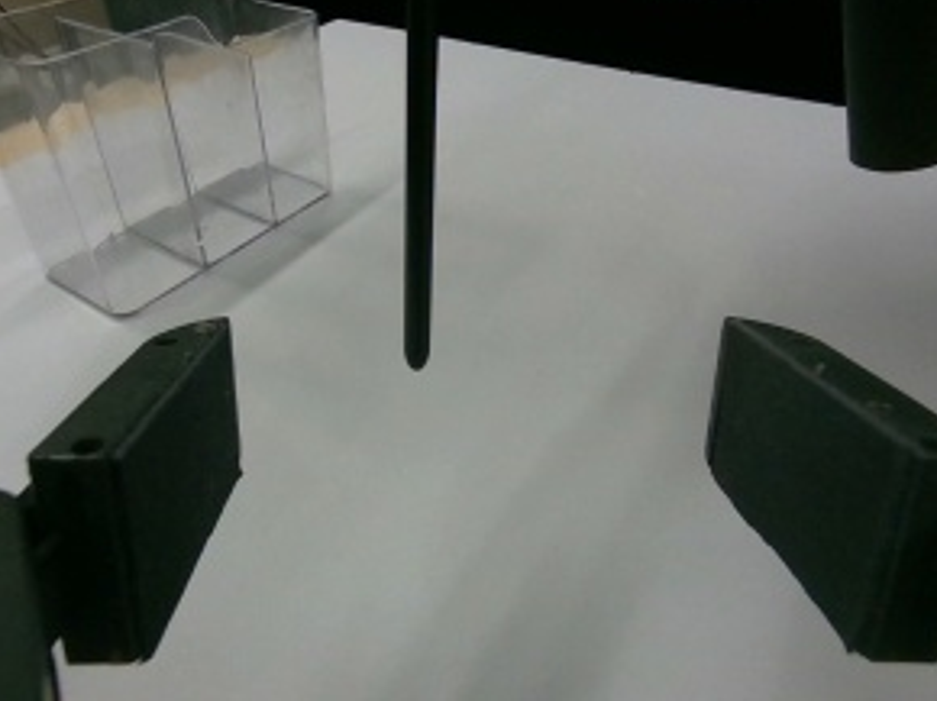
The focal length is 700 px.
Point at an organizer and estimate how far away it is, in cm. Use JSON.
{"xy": [140, 82], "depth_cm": 23.7}
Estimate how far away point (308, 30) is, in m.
0.30
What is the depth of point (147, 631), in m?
0.07
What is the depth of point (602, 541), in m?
0.20
